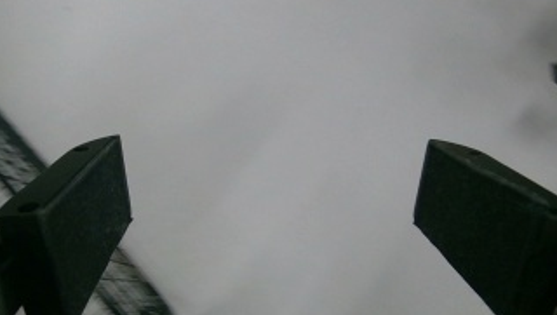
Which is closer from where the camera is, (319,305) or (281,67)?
(319,305)

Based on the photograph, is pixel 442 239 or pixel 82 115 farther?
pixel 82 115

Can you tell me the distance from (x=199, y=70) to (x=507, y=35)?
248 mm

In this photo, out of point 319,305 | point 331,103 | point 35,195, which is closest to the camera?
point 35,195

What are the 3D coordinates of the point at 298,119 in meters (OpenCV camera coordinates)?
(0.014, -0.027, 0.270)

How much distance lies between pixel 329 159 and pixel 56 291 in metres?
0.209

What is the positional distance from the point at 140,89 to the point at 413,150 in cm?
19.8

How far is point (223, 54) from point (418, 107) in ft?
0.487

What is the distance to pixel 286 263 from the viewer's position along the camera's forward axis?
0.236 m

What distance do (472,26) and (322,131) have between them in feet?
0.527

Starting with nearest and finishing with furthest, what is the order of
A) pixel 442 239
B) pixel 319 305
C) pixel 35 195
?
pixel 35 195
pixel 442 239
pixel 319 305

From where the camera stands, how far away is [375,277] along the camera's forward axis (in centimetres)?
23.8

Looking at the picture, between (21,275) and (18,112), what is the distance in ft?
0.750

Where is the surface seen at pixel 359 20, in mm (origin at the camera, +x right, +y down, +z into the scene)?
(63, -109, 308)

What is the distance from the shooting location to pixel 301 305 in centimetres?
22.9

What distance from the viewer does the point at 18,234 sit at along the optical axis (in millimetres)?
64

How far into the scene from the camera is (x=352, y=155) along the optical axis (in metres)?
0.265

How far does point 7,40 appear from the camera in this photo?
0.264 metres

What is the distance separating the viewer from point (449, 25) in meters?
0.317

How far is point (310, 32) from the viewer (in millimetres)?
298

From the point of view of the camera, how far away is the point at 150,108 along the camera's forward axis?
0.260 m

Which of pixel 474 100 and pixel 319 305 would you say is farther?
pixel 474 100

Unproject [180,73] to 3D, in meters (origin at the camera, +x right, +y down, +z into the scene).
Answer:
(-0.072, -0.061, 0.272)
